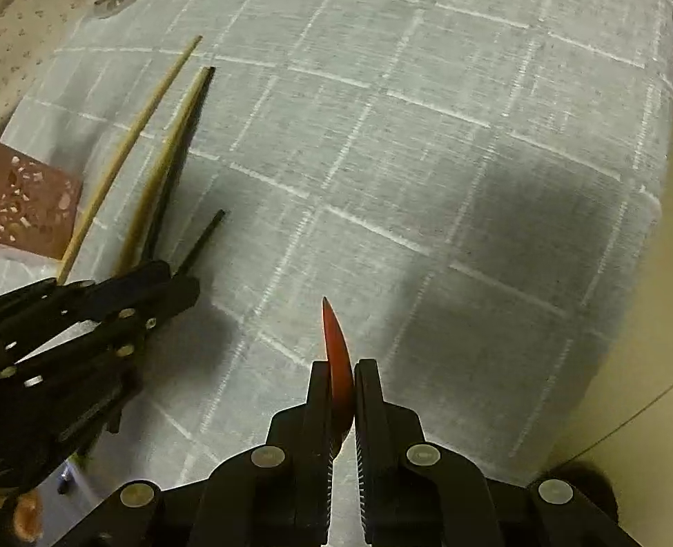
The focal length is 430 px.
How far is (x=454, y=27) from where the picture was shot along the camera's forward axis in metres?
0.206

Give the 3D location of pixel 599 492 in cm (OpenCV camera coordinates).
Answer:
(26.6, 22.6, 33.0)

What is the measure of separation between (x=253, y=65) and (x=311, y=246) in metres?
0.134

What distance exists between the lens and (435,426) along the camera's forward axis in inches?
6.72

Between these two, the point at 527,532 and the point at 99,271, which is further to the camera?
the point at 99,271

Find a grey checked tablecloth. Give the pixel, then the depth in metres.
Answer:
(446, 110), 0.198 metres

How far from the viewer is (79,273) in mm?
269

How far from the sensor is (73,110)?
12.69 inches

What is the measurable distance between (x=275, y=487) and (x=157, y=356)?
18.2 cm

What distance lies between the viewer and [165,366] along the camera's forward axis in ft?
0.736

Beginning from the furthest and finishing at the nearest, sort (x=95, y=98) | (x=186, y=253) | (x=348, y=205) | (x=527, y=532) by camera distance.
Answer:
1. (x=95, y=98)
2. (x=186, y=253)
3. (x=348, y=205)
4. (x=527, y=532)

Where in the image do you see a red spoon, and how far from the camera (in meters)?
[337,358], 0.120 meters

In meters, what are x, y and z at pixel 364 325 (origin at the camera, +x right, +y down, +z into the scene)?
(0.013, 0.024, 0.191)

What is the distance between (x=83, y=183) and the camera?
11.33 inches

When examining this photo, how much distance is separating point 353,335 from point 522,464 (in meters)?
0.096

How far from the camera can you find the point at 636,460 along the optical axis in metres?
0.326

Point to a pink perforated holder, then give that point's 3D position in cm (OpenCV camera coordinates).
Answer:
[18, 206], at (-22.0, -4.4, 23.1)

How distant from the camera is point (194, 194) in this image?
0.793 ft

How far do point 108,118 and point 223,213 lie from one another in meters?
0.168

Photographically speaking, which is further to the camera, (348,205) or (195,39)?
(195,39)
